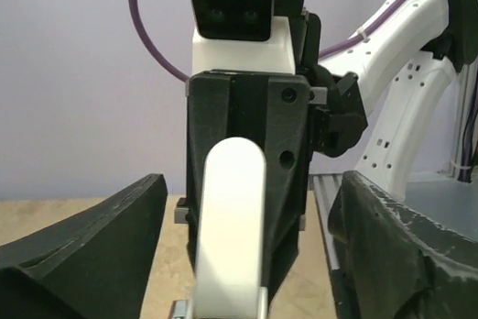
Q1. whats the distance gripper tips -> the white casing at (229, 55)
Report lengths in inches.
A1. Roughly 3.8 inches.

